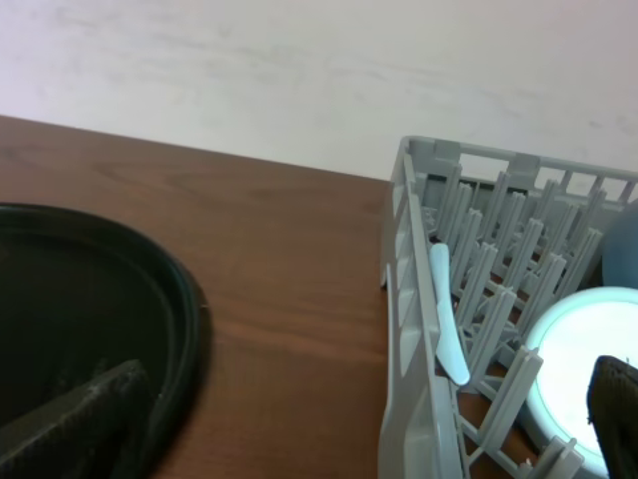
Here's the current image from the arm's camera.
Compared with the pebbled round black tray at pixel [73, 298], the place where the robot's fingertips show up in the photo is lower.
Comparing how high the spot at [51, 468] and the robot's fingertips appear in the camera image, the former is lower.
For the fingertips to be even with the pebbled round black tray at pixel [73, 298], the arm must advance 7.9 inches.
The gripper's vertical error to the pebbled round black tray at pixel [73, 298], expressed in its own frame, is 4.1 inches down.
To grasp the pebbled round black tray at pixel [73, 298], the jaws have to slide left.
